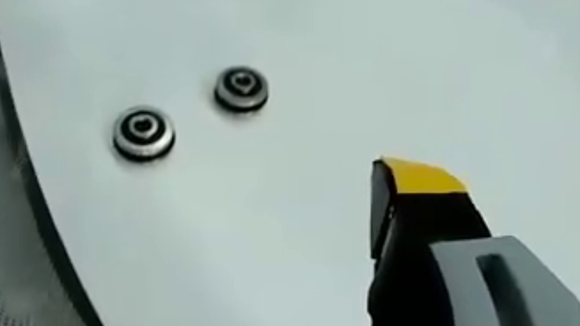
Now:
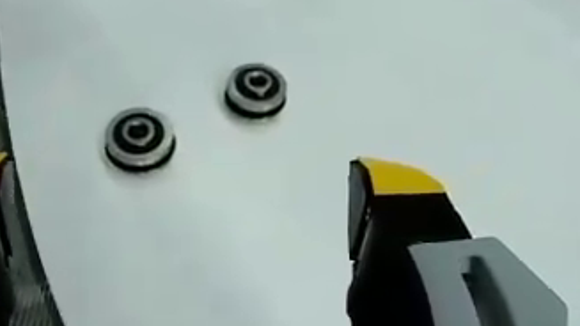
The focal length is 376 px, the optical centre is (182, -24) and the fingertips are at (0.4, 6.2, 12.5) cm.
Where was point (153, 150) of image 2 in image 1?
[156, 142]
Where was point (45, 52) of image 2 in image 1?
[47, 59]
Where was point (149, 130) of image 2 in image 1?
[153, 124]
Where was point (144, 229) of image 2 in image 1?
[153, 211]
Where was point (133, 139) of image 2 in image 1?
[139, 132]
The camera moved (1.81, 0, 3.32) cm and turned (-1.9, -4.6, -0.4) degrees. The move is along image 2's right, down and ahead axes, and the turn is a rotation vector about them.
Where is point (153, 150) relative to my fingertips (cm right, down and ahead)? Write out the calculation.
Same point in image 1: (156, 142)
Lens distortion: large, but it mostly cancels out here
With the camera's turn undone = (156, 142) rotated by (1.9, 4.6, 0.4) degrees = (185, 127)
Disparity in x = 185 - 153 = 32 px
Pixels from centre = 185 - 182 = 3 px
Depth = (focal length * move right - pixels from centre * move ahead) / disparity = (376 * 1.81 - 3 * 3.32) / 32 = (680.56 - 9.96) / 32 = 670.6 / 32 = 21.0 cm
Right of the camera: about -1.7 cm
Down from the camera: about 10.6 cm
Offset = (right, down, depth) - fingertips = (-1.7, 10.6, 21.0) - (0.4, 6.2, 12.5) = (-2.1, 4.4, 8.5) cm
Is that point where the fingertips would close? no
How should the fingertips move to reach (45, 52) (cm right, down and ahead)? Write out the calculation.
Same point in image 1: (47, 59)
Lens distortion: small
With the camera's turn undone = (47, 59) rotated by (1.9, 4.6, 0.4) degrees = (80, 43)
Disparity in x = 80 - 45 = 35 px
Pixels from centre = 80 - 182 = -102 px
Depth = (focal length * move right - pixels from centre * move ahead) / disparity = (376 * 1.81 - (-102) * 3.32) / 35 = (680.56 - (-338.64)) / 35 = 1019.2 / 35 = 29.1 cm
Right of the camera: about -11.3 cm
Down from the camera: about 6.3 cm
Offset = (right, down, depth) - fingertips = (-11.3, 6.3, 29.1) - (0.4, 6.2, 12.5) = (-11.7, 0.1, 16.6) cm
Is that point where the fingertips would close? no
